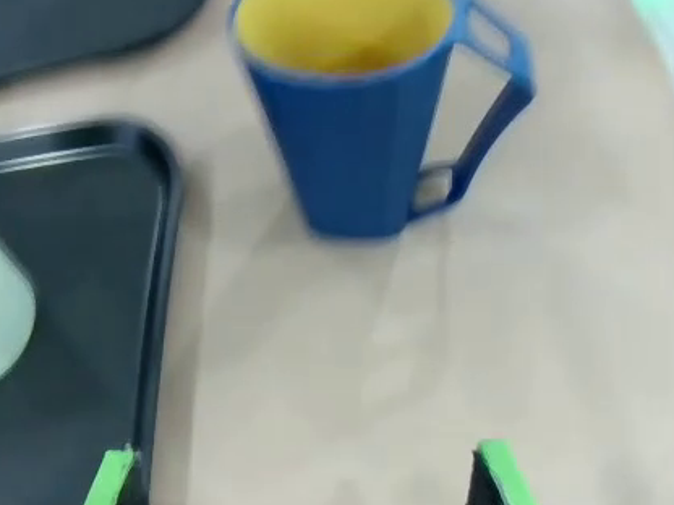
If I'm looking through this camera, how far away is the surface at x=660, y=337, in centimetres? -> 24.5
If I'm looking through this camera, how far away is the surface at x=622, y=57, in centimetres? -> 33.0
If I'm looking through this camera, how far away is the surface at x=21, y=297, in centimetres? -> 25.8
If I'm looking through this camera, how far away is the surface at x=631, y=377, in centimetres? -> 23.7
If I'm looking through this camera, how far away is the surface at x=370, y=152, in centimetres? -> 20.7
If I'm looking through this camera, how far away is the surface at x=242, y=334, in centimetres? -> 26.1
